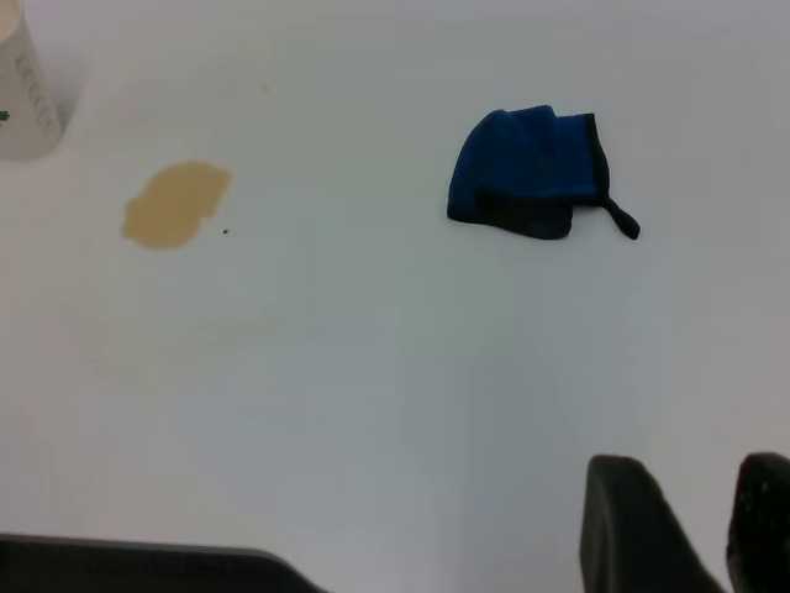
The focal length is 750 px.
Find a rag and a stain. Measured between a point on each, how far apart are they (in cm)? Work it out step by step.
Rag: pixel (530, 173), depth ≈ 60.9 cm
Stain: pixel (177, 204), depth ≈ 62.3 cm
Gap across the image ≈ 29.0 cm
Depth gap = 62.3 - 60.9 = 1.4 cm
Total distance = √(gap across the image² + depth gap²) = √(29.0² + 1.4²) = 29.0 cm
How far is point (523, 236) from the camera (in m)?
0.593
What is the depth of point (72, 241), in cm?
60.5
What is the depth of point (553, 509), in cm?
47.6
